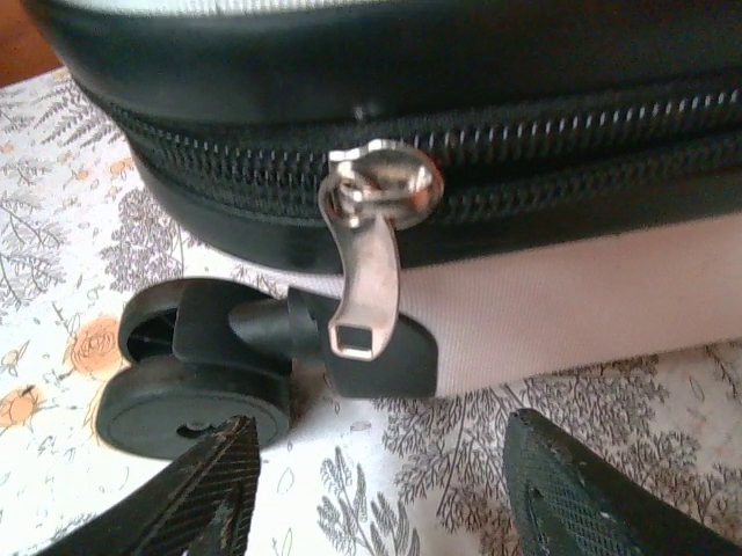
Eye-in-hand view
Horizontally in the photo, is the path from the pale shell at (x=580, y=301) to the black wheel at (x=186, y=405) to the right or to the left? -> left
vertically in the picture, does the black wheel at (x=186, y=405) go down or up to reach the pale shell at (x=580, y=301)? -> up
